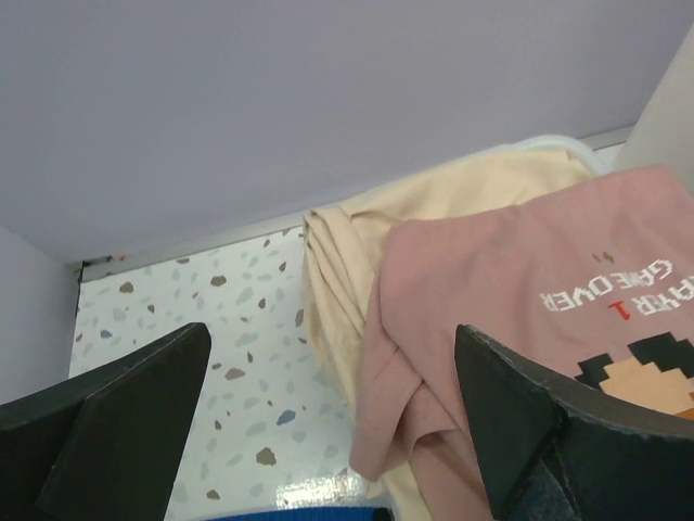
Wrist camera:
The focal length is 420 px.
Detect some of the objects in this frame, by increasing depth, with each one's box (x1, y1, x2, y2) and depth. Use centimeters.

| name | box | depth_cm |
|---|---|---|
| pink t-shirt | [351, 167, 694, 520] | 28.3 |
| cream cloth | [301, 151, 592, 521] | 31.6 |

